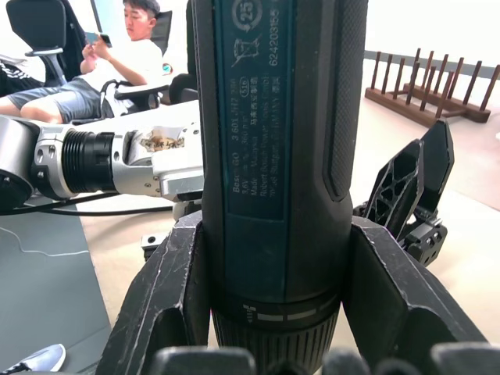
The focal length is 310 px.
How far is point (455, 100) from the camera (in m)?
0.55
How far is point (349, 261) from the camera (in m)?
0.08
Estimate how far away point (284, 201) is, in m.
0.06
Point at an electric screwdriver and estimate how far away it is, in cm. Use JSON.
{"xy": [280, 62], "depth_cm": 5.8}
